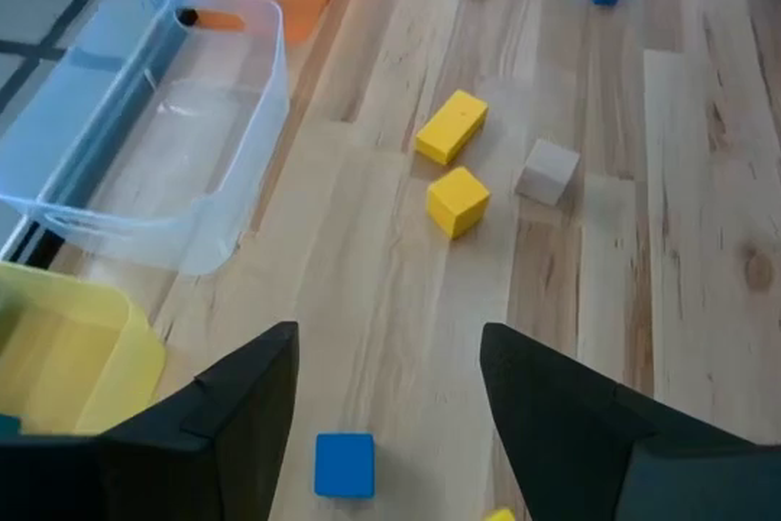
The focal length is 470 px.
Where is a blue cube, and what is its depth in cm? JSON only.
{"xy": [346, 463], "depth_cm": 23.7}
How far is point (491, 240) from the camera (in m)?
0.324
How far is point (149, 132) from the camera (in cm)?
38.9
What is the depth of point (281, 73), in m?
0.354
